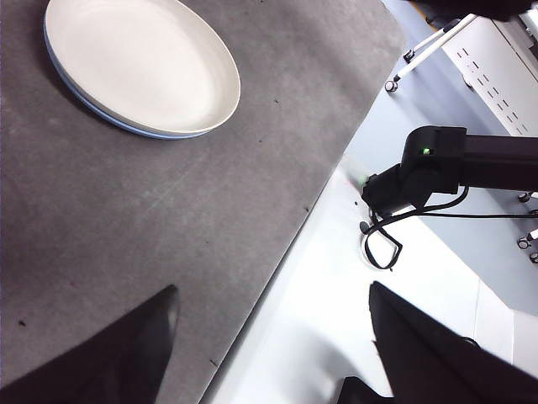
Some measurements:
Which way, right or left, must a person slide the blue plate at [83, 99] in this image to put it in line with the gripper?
right
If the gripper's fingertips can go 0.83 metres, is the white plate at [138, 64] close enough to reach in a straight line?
yes
